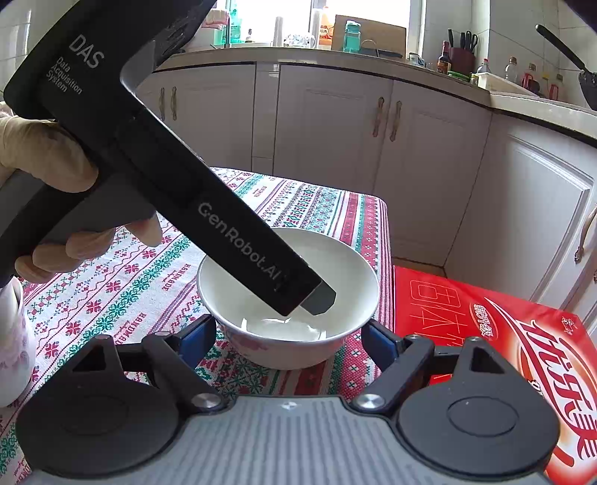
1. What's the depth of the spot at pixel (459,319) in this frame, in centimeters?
I'd say 22.7cm.
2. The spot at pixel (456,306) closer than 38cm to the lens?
yes
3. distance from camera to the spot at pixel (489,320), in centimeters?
Close to 22.6cm.
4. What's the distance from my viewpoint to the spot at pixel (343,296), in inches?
Around 7.0in.
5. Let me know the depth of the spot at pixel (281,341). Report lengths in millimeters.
The camera is 114mm from the spot at pixel (281,341).
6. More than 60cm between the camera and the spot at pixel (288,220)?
no
